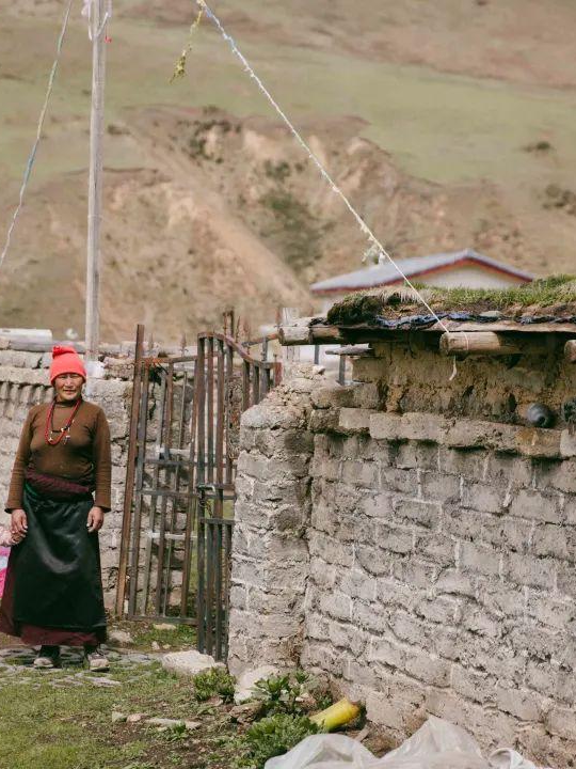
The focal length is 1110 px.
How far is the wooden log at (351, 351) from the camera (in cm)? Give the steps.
Edge pixels: (325, 352), (372, 350)
Real size ≈ 27.6 cm
Apparent size = √((372 - 325)² + (352 - 350)²) = 47 px
Distance from the camera = focal length · real size / apparent size = 1110 · 27.6 / 47 = 651.8 cm
